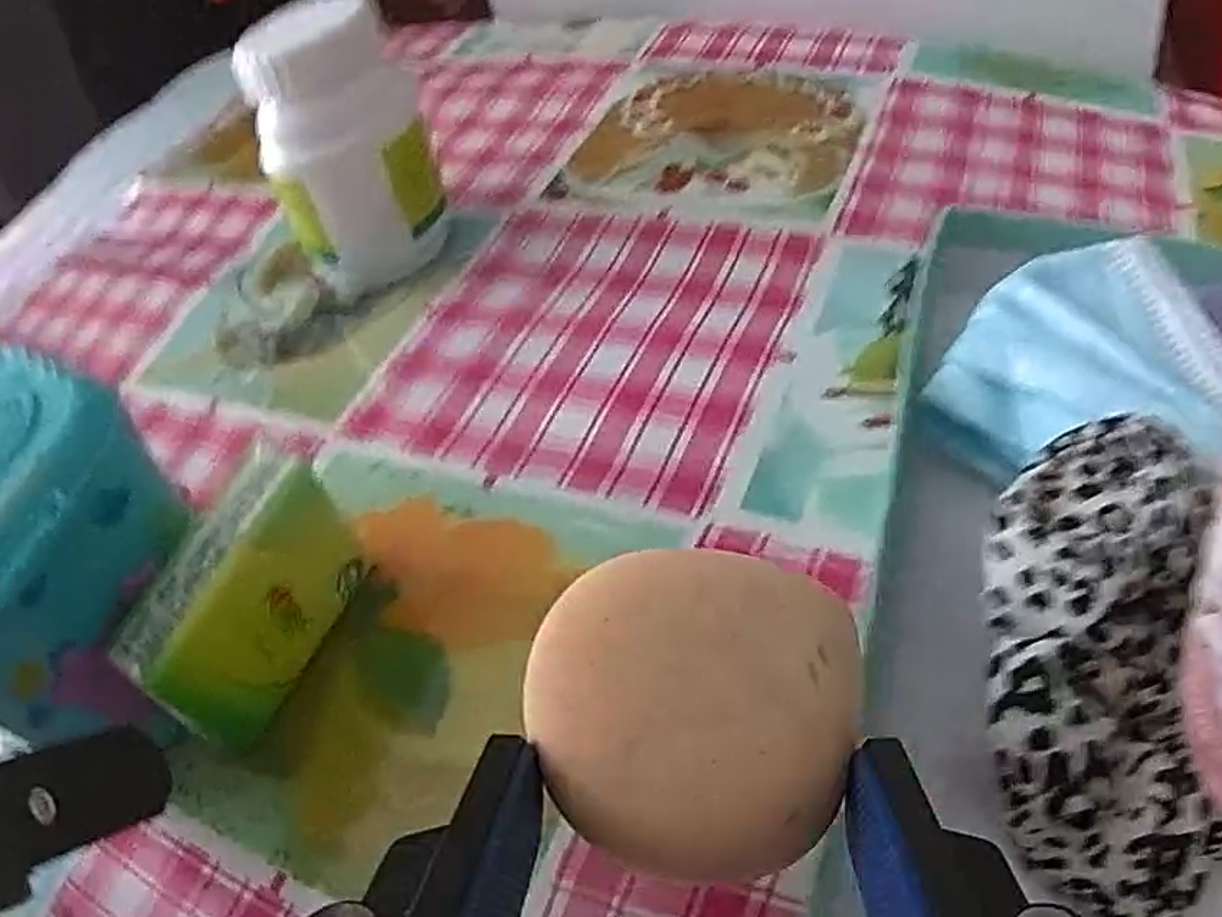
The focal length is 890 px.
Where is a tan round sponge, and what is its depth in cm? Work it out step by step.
Position in the image: (691, 706)
Opposite edges: (521, 709), (861, 722)
Size in the image = √((861 - 521)² + (722 - 709)²) = 340 px
Actual size ≈ 4.7 cm
Distance = focal length · actual size / size in the image = 890 · 4.7 / 340 = 12.3 cm
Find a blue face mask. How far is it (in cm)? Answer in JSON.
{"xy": [1070, 362], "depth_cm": 18.7}
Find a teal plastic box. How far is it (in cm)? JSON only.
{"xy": [7, 536], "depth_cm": 14.0}
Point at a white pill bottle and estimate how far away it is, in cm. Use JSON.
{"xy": [343, 148], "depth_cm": 25.9}
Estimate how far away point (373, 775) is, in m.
0.192
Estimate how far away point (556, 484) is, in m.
0.235
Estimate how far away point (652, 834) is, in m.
0.112
